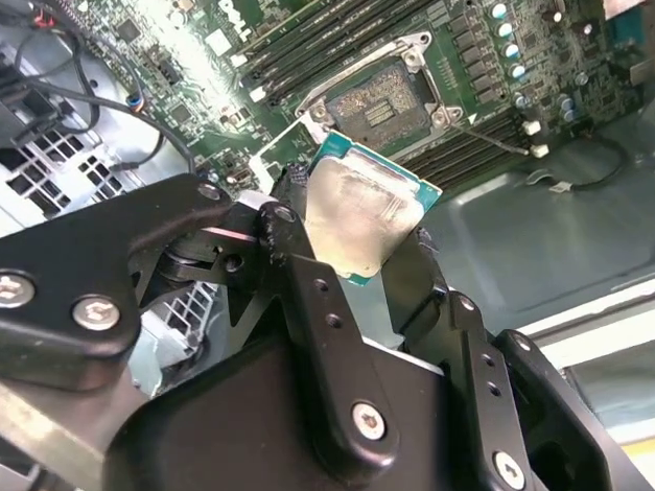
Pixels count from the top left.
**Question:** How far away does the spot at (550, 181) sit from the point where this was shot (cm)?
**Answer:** 29 cm

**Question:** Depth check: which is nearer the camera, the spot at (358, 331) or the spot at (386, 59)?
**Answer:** the spot at (358, 331)

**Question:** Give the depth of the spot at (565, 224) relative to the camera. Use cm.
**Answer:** 26 cm

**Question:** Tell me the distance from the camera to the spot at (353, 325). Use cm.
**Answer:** 8 cm

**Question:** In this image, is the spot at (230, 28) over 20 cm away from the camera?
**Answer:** yes

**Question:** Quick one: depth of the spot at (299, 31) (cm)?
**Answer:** 26 cm

